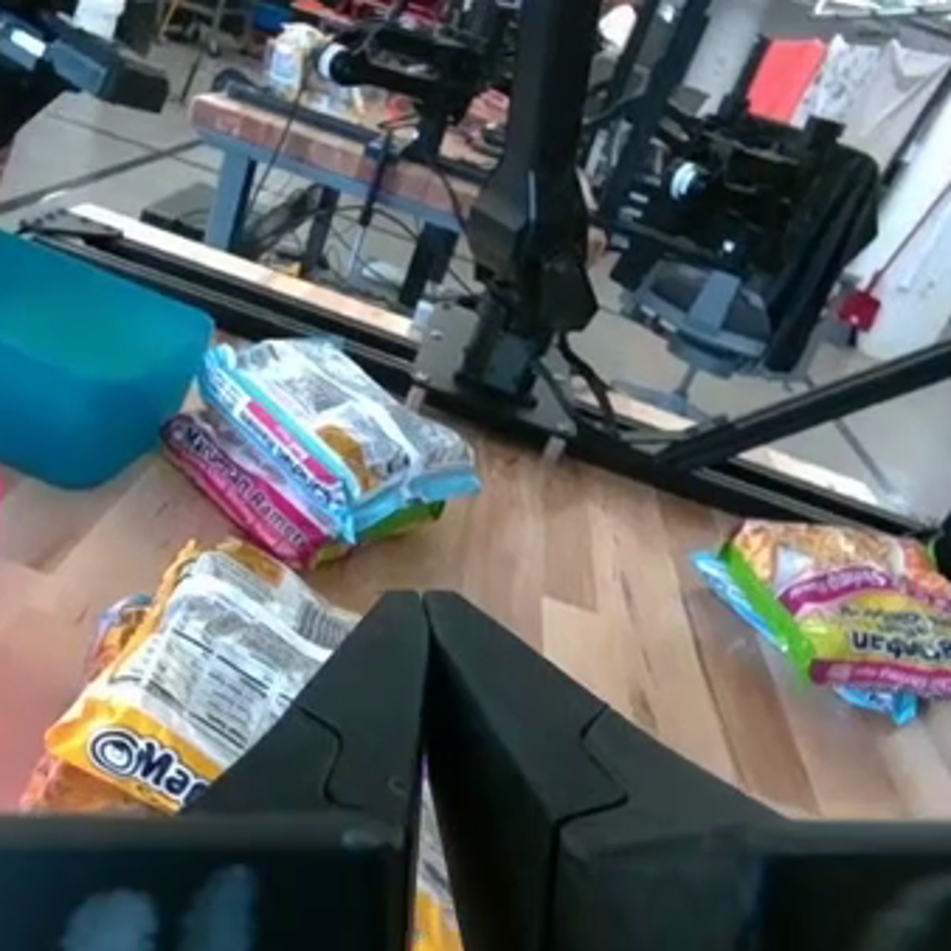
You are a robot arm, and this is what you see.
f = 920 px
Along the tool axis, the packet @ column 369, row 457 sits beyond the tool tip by 32 cm.
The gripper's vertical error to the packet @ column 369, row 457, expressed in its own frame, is 8 cm down.
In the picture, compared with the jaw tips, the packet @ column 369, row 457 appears higher.
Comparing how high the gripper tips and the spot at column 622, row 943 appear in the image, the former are higher.
